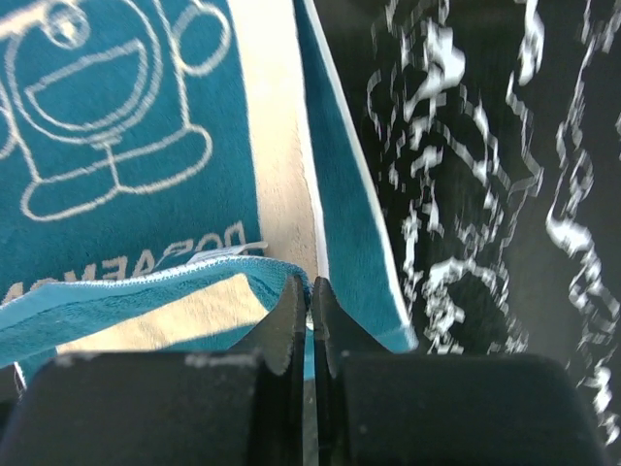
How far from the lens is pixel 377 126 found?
0.257 m

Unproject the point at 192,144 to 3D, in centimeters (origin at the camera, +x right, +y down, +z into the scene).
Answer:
(-8.2, -6.3, 25.6)

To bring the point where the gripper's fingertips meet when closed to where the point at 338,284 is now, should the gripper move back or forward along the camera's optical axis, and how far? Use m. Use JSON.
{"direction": "forward", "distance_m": 0.119}

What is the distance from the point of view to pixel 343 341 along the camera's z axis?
3.35 inches

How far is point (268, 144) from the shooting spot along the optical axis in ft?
0.827

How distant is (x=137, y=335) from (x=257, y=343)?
0.801 feet

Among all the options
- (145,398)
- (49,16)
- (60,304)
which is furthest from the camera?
(49,16)

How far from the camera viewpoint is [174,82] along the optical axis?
0.253 metres

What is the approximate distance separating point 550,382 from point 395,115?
0.797ft

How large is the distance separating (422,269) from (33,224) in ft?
0.939

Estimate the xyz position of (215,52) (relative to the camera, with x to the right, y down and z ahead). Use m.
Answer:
(-0.065, -0.121, 0.248)

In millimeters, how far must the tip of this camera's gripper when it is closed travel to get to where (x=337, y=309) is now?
42

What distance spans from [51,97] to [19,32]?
0.050m

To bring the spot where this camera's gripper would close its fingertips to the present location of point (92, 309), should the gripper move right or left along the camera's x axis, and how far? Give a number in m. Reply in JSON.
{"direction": "left", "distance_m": 0.112}

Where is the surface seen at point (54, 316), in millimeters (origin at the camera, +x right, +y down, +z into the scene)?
(-137, 42, 198)

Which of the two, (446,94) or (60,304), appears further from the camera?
(446,94)

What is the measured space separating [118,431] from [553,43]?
291mm

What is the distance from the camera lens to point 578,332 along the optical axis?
0.252 metres

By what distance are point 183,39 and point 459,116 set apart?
18.8cm

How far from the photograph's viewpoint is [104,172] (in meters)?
0.266

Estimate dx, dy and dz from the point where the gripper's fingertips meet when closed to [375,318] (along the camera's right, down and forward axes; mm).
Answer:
(45, 38, 120)

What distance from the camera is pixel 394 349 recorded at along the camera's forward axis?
272 mm

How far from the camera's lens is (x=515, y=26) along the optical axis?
233mm

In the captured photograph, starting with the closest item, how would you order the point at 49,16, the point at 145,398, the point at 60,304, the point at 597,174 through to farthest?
the point at 145,398, the point at 60,304, the point at 597,174, the point at 49,16

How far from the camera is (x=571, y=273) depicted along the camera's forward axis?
0.247m

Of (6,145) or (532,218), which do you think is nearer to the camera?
(532,218)
